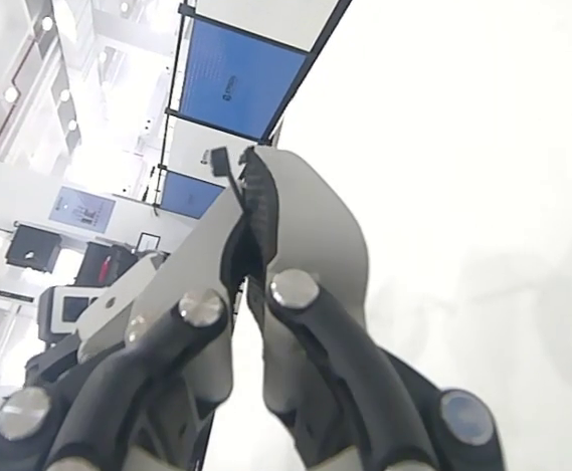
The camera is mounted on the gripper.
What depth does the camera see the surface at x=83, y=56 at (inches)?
257.2 in
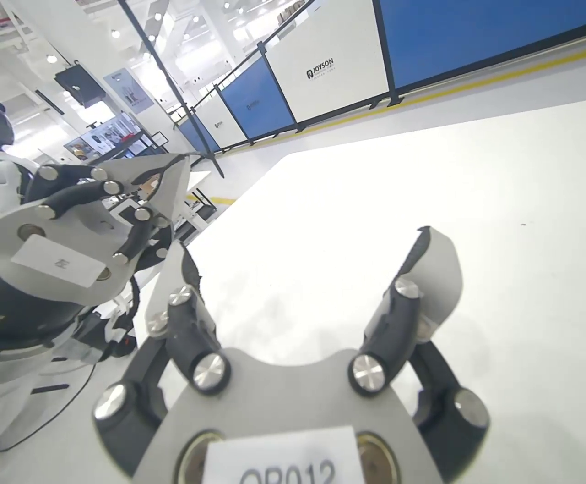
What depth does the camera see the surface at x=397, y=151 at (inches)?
14.8 in
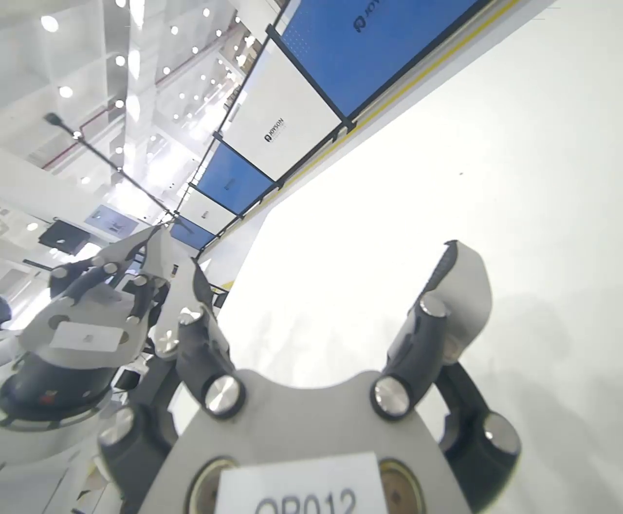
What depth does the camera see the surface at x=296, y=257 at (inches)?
16.0 in
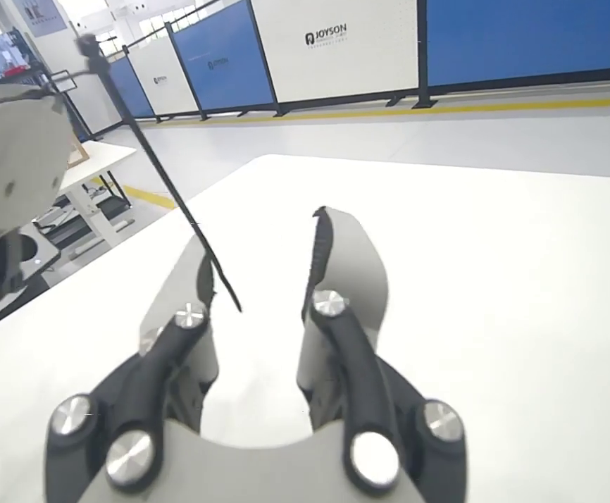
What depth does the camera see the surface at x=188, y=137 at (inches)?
122.3 in
